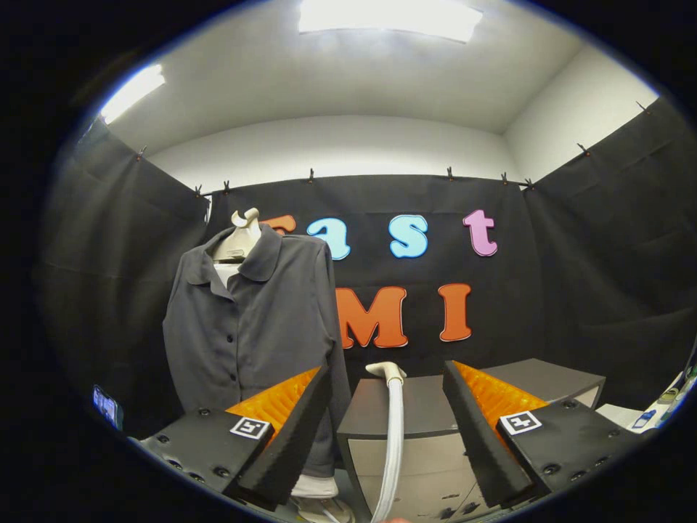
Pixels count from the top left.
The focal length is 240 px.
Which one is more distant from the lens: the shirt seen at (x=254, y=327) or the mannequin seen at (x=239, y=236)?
mannequin

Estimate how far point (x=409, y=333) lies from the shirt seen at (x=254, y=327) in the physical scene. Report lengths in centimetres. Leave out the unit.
84.2

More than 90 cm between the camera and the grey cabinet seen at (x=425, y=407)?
No

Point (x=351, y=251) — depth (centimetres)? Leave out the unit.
122.9

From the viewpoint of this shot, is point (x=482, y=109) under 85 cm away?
No

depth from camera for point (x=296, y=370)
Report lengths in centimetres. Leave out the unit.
40.5

